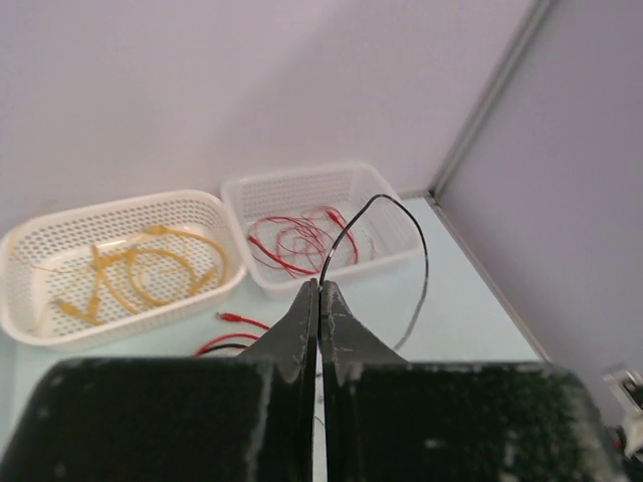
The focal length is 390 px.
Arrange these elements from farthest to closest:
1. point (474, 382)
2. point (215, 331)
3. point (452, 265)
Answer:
1. point (452, 265)
2. point (215, 331)
3. point (474, 382)

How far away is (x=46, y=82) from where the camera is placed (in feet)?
1.670

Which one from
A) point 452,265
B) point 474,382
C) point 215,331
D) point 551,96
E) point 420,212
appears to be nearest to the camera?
point 474,382

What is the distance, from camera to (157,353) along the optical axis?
2.036 feet

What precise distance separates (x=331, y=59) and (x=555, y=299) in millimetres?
646

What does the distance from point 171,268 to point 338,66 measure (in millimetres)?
463

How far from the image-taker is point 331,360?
7.9cm

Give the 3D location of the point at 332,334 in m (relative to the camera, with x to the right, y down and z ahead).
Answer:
(0.002, 0.022, 0.093)

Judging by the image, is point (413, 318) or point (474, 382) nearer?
point (474, 382)

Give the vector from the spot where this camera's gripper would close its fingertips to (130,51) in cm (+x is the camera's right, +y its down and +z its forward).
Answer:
(-25.9, -27.5, 37.0)

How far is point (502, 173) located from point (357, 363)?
90.1 cm

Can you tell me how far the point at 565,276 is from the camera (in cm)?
77.7

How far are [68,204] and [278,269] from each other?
0.381m

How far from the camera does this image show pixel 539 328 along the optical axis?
851mm

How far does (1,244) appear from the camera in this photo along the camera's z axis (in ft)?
1.930

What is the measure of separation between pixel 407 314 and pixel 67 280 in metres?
0.613

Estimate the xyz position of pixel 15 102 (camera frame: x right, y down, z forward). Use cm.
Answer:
(-41.0, -18.7, 51.5)

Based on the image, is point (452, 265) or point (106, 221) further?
point (452, 265)

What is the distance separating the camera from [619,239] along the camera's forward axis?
673mm

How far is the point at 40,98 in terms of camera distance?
52.1 centimetres

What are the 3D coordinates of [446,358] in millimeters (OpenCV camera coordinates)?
(226, 214, 727)

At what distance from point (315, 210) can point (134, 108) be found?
423mm

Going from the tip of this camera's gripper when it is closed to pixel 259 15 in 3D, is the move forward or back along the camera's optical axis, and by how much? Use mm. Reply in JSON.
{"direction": "forward", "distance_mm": 398}

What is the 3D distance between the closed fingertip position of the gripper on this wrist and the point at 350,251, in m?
0.684

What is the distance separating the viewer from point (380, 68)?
0.699m

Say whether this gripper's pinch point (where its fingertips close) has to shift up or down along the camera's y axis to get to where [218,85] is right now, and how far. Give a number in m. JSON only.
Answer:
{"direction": "up", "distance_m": 0.263}

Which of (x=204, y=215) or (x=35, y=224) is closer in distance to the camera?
(x=35, y=224)
